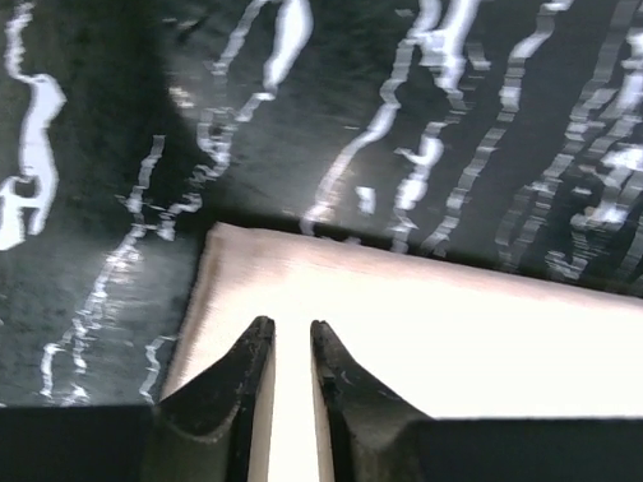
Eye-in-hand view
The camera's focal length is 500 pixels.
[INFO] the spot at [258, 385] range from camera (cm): 9
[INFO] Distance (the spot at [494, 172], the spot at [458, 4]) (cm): 7
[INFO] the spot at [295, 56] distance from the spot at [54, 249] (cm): 9
